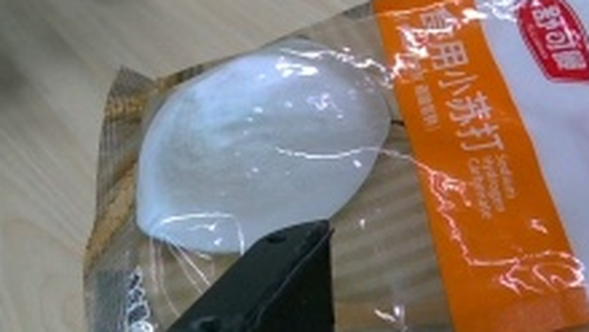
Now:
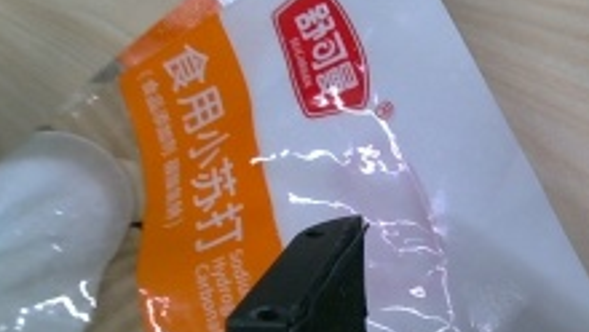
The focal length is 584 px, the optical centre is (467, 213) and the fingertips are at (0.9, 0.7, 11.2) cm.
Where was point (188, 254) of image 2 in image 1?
[456, 150]
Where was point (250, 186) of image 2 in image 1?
[503, 114]
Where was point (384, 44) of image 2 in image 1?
out of view
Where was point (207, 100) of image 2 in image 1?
[453, 49]
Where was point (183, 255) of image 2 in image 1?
[452, 150]
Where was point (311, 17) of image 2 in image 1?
[545, 13]
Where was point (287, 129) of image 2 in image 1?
[529, 84]
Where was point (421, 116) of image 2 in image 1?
out of view
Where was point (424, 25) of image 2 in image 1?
out of view
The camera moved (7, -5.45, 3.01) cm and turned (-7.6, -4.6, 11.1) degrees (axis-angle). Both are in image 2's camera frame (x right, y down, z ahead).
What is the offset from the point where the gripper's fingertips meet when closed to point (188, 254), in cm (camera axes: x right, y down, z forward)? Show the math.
Same point in image 1: (456, 150)
Lens distortion: small
Without the rotation = (456, 150) rotated by (7.6, 4.6, -11.1) degrees = (483, 69)
Disparity in x = 483 - 188 = 295 px
Pixels from centre = 483 - 467 = 16 px
Depth = (focal length * move right - pixels from centre * move ahead) / disparity = (584 * 7 - 16 * 3.01) / 295 = (4088 - 48.16) / 295 = 4039.84 / 295 = 13.7 cm
Right of the camera = (x - centre x) * depth / focal length = (188 - 467) * 13.7 / 584 = -6.5 cm
Down from the camera = (y - centre y) * depth / focal length = (254 - 213) * 13.7 / 584 = 1.0 cm
From the fingertips = (right, down, depth) - fingertips = (-6.5, 1.0, 13.7) - (0.9, 0.7, 11.2) = (-7.4, 0.3, 2.5) cm
Would closing now pinch that exact spot? no
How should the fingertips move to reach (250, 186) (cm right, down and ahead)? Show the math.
Same point in image 1: (503, 114)
Lens distortion: small
Without the rotation = (503, 114) rotated by (7.6, 4.6, -11.1) degrees = (524, 21)
Disparity in x = 524 - 250 = 274 px
Pixels from centre = 524 - 467 = 57 px
Depth = (focal length * move right - pixels from centre * move ahead) / disparity = (584 * 7 - 57 * 3.01) / 274 = (4088 - 171.57) / 274 = 3916.43 / 274 = 14.3 cm
Right of the camera = (x - centre x) * depth / focal length = (250 - 467) * 14.3 / 584 = -5.3 cm
Down from the camera = (y - centre y) * depth / focal length = (186 - 213) * 14.3 / 584 = -0.7 cm
From the fingertips = (right, down, depth) - fingertips = (-5.3, -0.7, 14.3) - (0.9, 0.7, 11.2) = (-6.2, -1.4, 3.1) cm
Would closing now pinch that exact spot? no
